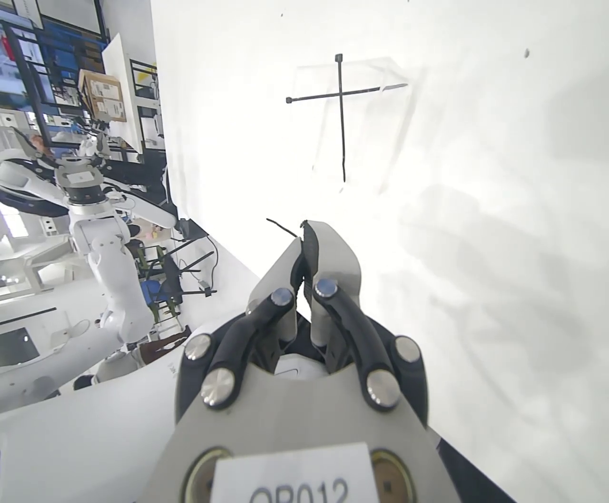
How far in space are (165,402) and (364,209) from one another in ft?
1.623

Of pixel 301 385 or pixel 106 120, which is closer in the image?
pixel 301 385

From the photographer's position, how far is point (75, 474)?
0.286 m

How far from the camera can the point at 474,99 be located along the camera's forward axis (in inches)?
5.58

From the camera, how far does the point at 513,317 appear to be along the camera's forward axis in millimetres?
146

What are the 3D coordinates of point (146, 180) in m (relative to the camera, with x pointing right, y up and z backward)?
(-1.636, 0.590, -2.123)

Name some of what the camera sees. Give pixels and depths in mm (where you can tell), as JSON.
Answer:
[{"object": "table", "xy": [476, 144], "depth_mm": 145}, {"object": "zip tie", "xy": [280, 226]}, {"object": "crossed zip ties", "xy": [341, 94]}]

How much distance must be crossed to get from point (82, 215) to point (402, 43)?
0.678 m

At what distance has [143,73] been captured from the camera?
2.240 meters

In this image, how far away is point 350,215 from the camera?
22.5cm

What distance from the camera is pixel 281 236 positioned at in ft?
1.035

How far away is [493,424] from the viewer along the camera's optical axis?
0.538 feet

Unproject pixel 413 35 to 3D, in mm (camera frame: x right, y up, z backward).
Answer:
(78, 151, -159)

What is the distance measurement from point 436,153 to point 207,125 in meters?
0.434

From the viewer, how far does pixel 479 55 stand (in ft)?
0.448

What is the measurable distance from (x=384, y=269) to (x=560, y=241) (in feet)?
0.372

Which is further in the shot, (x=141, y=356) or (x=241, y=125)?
(x=141, y=356)

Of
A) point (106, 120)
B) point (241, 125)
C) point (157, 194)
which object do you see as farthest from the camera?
point (157, 194)
